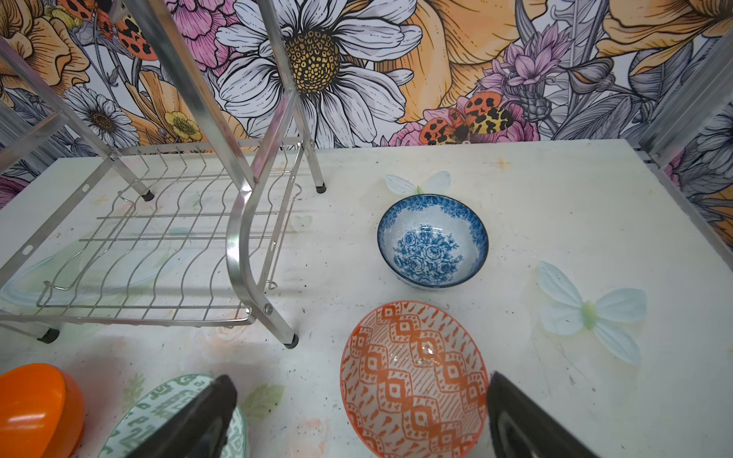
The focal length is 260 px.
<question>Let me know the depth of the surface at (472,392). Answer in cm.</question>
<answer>20.9 cm.</answer>
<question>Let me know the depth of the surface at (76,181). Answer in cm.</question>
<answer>50.4 cm.</answer>
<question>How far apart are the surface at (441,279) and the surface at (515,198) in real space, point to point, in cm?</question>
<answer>18.4 cm.</answer>
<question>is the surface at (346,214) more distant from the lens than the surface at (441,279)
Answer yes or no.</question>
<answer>Yes.</answer>
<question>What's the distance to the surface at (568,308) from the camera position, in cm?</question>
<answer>27.9 cm.</answer>
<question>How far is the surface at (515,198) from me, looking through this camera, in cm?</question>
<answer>37.2 cm.</answer>
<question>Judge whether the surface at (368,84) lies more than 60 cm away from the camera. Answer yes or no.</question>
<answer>No.</answer>
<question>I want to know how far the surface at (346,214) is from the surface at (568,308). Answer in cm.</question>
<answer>29.0 cm.</answer>
